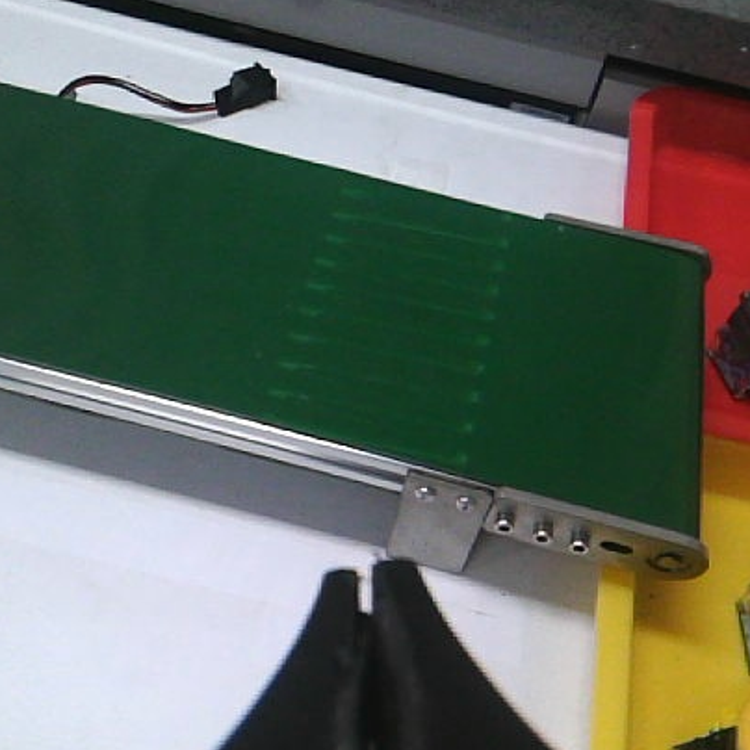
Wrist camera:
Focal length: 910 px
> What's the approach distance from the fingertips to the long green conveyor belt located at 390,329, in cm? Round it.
27 cm
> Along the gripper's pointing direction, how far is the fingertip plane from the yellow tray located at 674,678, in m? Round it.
0.21 m
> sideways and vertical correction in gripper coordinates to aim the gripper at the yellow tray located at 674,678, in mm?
right: 126 mm, down: 172 mm
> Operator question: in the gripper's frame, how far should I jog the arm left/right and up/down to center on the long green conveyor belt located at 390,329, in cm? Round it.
right: 1 cm, down: 4 cm
